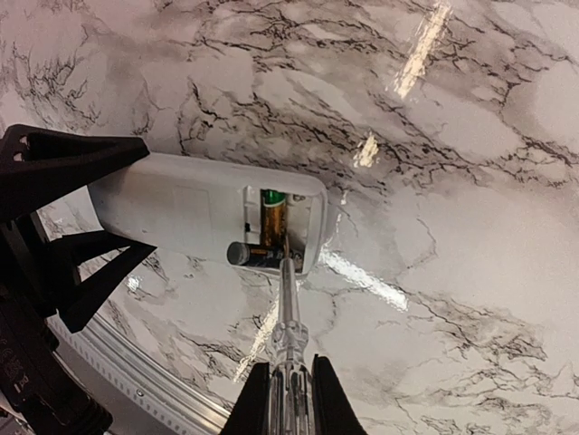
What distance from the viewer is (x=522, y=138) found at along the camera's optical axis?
0.387ft

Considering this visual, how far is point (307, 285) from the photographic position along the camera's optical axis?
18.2 centimetres

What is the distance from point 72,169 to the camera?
4.33 inches

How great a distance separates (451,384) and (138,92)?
288 millimetres

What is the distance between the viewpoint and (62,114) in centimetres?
21.3

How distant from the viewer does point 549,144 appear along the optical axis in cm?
11.3

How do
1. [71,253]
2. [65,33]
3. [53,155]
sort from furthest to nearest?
1. [65,33]
2. [71,253]
3. [53,155]

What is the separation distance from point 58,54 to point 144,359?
0.30 m

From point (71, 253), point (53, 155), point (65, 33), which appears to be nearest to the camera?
point (53, 155)

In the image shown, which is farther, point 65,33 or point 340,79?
point 65,33

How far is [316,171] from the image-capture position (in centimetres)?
16.0

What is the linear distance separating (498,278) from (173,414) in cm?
34.8

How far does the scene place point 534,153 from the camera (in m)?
0.12

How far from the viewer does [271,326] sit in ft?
0.66

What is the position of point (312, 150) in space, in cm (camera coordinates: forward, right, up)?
(15.6, 1.5, 3.3)

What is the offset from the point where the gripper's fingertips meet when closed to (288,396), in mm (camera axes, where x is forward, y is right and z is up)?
(-18, -1, 1)

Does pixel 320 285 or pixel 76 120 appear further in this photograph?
pixel 76 120

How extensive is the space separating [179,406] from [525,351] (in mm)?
326

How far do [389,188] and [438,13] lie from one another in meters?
0.09

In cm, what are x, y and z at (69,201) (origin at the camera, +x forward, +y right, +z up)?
(24.1, -19.6, 1.2)

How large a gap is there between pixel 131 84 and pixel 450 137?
19.5cm

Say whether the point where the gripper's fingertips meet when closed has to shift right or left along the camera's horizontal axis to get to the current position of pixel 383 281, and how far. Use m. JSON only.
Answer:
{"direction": "right", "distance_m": 0.054}

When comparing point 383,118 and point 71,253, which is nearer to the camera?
point 383,118

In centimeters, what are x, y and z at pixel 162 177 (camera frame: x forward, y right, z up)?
(13.7, -5.6, 1.8)

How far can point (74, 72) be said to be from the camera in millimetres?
196

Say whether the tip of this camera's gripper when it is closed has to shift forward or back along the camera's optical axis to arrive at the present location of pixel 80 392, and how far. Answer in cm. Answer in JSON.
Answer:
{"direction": "back", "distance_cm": 2.8}

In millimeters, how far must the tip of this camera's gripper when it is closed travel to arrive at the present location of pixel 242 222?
69
